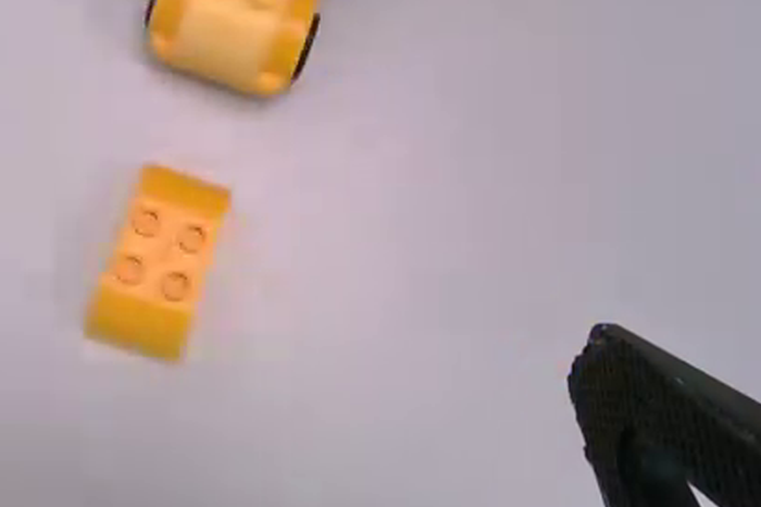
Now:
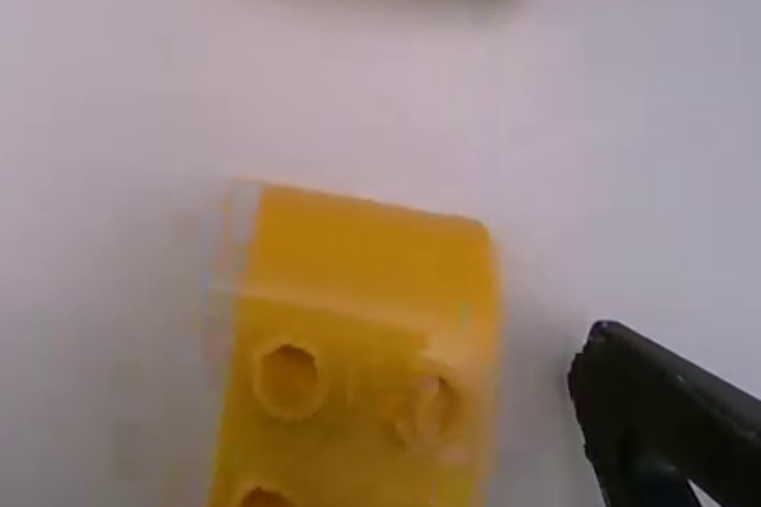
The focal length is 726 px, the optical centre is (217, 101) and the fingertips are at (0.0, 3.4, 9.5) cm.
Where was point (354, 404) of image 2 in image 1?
[168, 233]
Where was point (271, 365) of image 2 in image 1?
[142, 217]
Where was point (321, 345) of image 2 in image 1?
[160, 212]
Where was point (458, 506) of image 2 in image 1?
[198, 268]
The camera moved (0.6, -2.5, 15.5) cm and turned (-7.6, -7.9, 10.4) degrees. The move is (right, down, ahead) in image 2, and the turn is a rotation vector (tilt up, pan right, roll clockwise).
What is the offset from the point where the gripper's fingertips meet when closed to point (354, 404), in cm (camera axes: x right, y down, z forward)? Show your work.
Same point in image 1: (168, 233)
Lens distortion: small
With the camera's turn undone = (168, 233) rotated by (7.6, 7.9, -10.4) degrees = (284, 133)
Parallax in y = 133 - 404 = -271 px
Pixels from centre = 133 - 101 = 32 px
Depth = (focal length * move down - pixels from centre * move ahead) / parallax = (726 * (-2.5) - 32 * 15.5) / (-271) = (-1815 - 496) / (-271) = -2311 / (-271) = 8.5 cm
Right of the camera = (x - centre x) * depth / focal length = (354 - 217) * 8.5 / 726 = 1.6 cm
Down from the camera = (y - centre y) * depth / focal length = (404 - 101) * 8.5 / 726 = 3.5 cm
Offset = (right, down, depth) - fingertips = (1.6, 3.5, 8.5) - (0.0, 3.4, 9.5) = (1.6, 0.1, -1.0) cm
Between the fingers? yes
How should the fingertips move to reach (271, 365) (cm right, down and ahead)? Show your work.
Same point in image 1: (142, 217)
Lens distortion: small
With the camera's turn undone = (142, 217) rotated by (7.6, 7.9, -10.4) degrees = (255, 122)
Parallax in y = 122 - 365 = -243 px
Pixels from centre = 122 - 101 = 21 px
Depth = (focal length * move down - pixels from centre * move ahead) / parallax = (726 * (-2.5) - 21 * 15.5) / (-243) = (-1815 - 325.5) / (-243) = -2140.5 / (-243) = 8.8 cm
Right of the camera = (x - centre x) * depth / focal length = (271 - 217) * 8.8 / 726 = 0.7 cm
Down from the camera = (y - centre y) * depth / focal length = (365 - 101) * 8.8 / 726 = 3.2 cm
Offset = (right, down, depth) - fingertips = (0.7, 3.2, 8.8) - (0.0, 3.4, 9.5) = (0.7, -0.2, -0.7) cm
Between the fingers? yes
